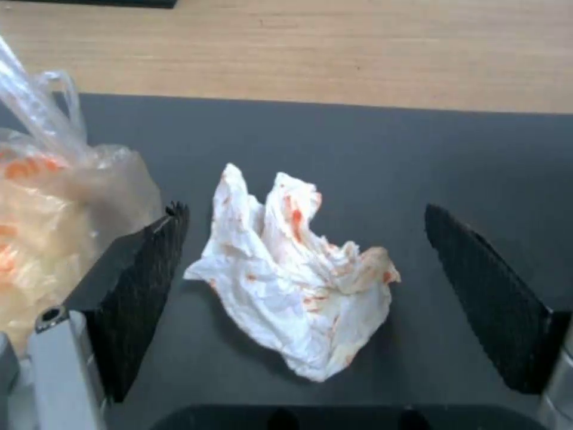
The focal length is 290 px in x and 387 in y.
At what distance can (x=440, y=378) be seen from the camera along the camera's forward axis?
0.12 metres

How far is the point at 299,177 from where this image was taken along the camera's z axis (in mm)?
177

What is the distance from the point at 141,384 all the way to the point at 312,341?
6.7 cm

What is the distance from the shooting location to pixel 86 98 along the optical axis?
21.4 centimetres

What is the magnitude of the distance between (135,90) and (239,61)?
8.8 cm

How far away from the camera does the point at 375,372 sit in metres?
0.12

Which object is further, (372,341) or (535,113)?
(535,113)

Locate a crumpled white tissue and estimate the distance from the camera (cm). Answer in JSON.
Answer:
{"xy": [293, 269], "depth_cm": 11.7}

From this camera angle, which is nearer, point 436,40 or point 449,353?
point 449,353

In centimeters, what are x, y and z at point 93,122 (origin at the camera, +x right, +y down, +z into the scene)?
(-13.4, -4.8, 19.8)

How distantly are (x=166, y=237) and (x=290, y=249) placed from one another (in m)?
0.05

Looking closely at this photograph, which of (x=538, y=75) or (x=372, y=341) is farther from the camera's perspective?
(x=538, y=75)

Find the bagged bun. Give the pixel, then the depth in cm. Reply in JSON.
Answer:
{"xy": [53, 220], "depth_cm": 10.8}

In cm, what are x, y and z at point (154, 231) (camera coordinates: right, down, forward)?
(-4.5, 0.4, 9.8)

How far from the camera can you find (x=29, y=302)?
99mm

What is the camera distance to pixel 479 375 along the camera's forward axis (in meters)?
0.12

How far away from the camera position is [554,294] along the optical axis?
7.1 centimetres

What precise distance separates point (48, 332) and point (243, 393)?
6.7 centimetres

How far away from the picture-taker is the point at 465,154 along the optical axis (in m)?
0.20
